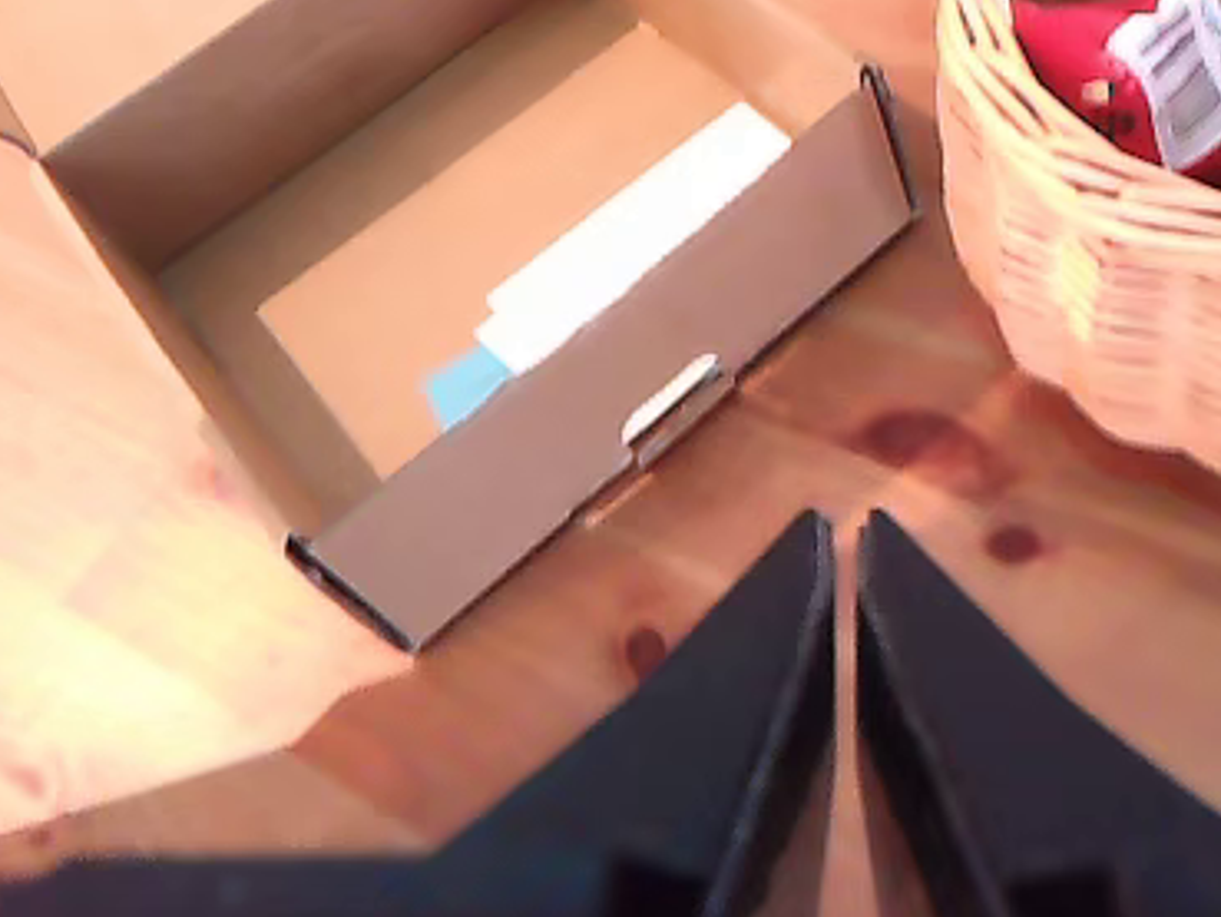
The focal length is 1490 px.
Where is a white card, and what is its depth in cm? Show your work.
Pixel: (630, 230)
Edge pixels: (488, 347), (771, 123)
Apparent size = √((771 − 488)² + (347 − 123)²) = 361 px
True size ≈ 11.6 cm
Depth = focal length × true size ÷ apparent size = 1490 × 11.6 ÷ 361 = 47.9 cm
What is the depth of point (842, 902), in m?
0.35
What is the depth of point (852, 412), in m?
0.43
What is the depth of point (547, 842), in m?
0.08
